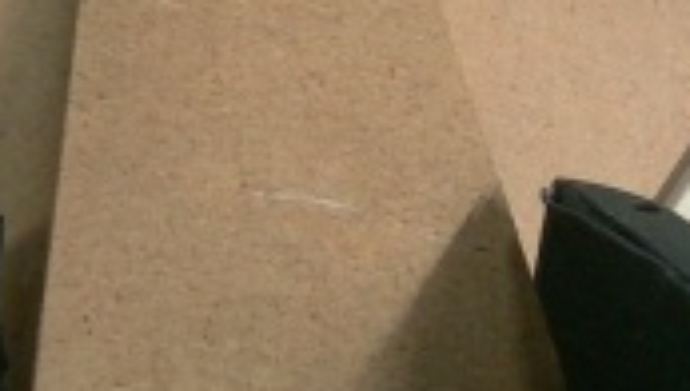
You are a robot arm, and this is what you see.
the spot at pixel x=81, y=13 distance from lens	9.5 cm
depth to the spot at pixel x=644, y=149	15.8 cm
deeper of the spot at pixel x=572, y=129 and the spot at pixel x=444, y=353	The spot at pixel x=572, y=129
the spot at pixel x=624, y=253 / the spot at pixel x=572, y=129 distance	6.9 cm
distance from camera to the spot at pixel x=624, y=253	8.5 cm
